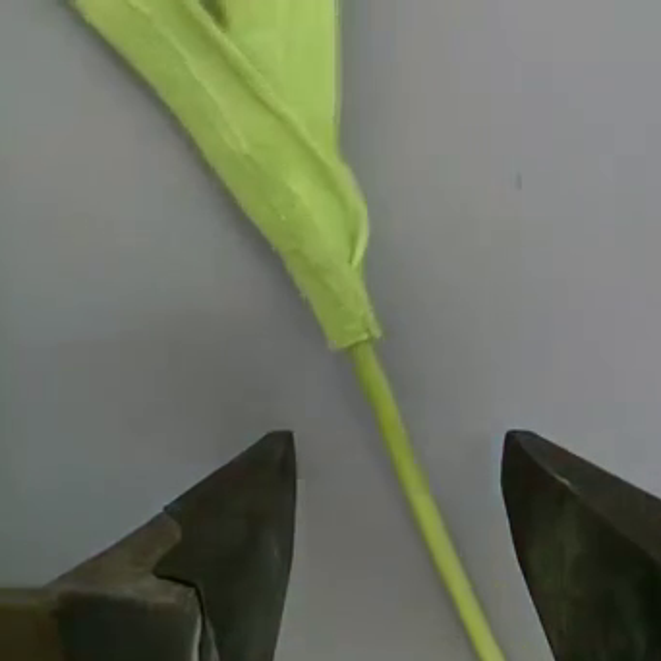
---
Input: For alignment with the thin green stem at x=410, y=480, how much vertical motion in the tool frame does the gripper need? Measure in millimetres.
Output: Down 7 millimeters.
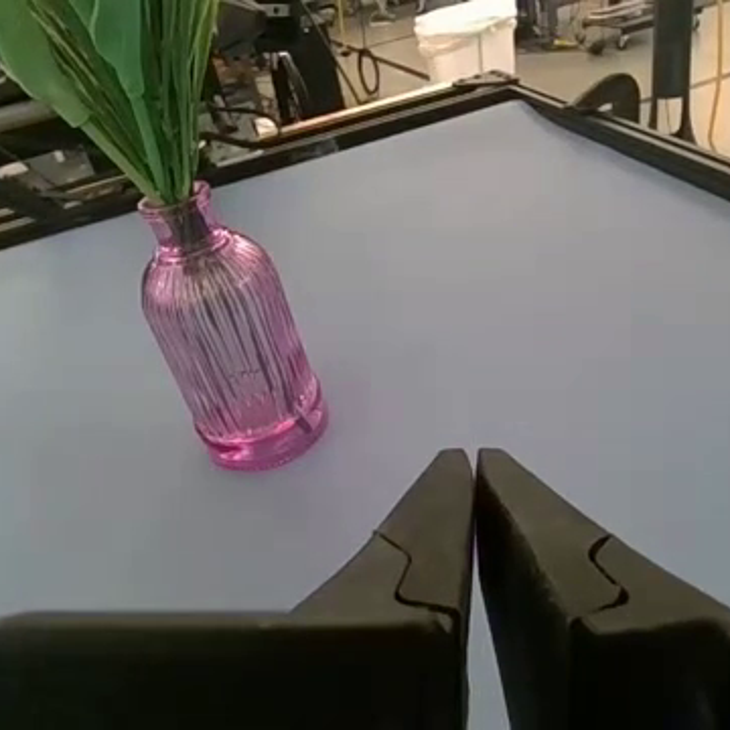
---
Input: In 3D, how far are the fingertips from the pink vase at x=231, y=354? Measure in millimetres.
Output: 199 millimeters.
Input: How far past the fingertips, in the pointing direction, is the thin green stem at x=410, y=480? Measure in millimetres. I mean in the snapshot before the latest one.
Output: 6 millimeters.
